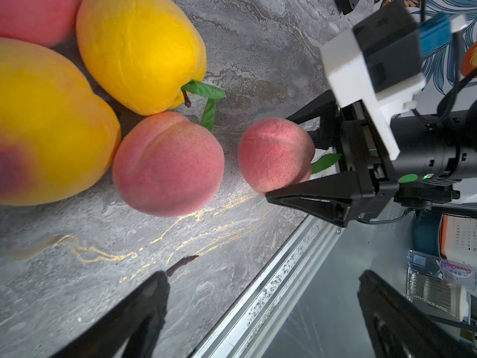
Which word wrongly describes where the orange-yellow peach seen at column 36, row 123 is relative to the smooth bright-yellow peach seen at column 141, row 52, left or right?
Right.
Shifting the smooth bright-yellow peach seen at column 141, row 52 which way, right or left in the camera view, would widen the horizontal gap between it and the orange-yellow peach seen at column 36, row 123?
Right.
